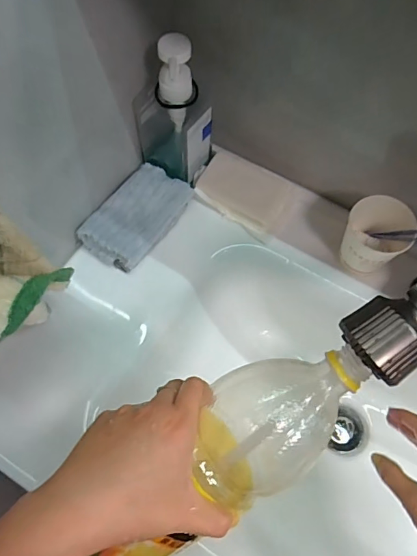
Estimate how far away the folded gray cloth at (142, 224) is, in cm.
55.8
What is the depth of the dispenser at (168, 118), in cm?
51.3
